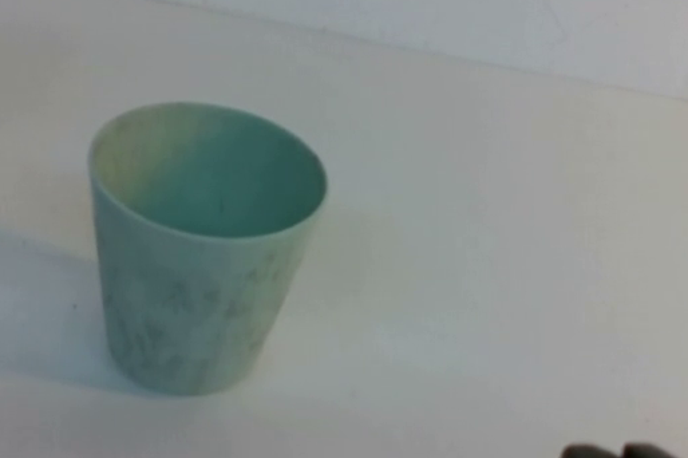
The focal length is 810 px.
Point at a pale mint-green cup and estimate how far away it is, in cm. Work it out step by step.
Location: (210, 194)
Edge pixels: (201, 104), (227, 386)
Size in pixels = √((227 − 201)² + (386 − 104)²) = 283 px
True size ≈ 10.1 cm
Depth = focal length × true size ÷ size in pixels = 810 × 10.1 ÷ 283 = 28.9 cm
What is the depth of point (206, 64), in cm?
47.0
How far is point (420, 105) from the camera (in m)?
0.487
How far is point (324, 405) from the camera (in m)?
0.304
